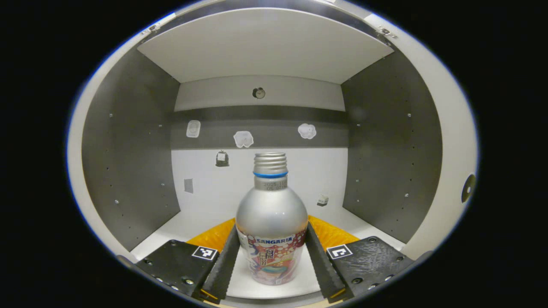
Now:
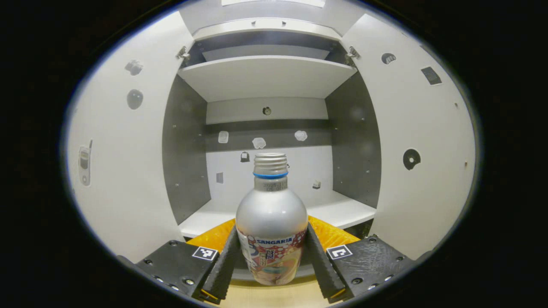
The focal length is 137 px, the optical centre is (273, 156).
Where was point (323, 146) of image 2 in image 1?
[336, 149]
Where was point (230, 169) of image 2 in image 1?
[202, 175]
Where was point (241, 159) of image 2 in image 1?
[217, 162]
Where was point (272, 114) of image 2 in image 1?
[266, 97]
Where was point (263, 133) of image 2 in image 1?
[251, 125]
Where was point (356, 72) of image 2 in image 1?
[393, 51]
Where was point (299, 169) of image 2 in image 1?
[300, 178]
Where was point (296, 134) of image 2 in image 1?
[300, 129]
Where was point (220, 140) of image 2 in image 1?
[188, 133]
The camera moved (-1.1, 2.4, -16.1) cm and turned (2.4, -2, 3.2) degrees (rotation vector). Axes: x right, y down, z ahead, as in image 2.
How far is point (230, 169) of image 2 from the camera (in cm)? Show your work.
Same point in image 1: (202, 175)
Lens distortion: too large to triangulate
Depth by eye ~ 47.3 cm
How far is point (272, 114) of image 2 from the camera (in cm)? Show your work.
Same point in image 1: (266, 97)
Lens distortion: too large to triangulate
Depth by eye ~ 48.3 cm
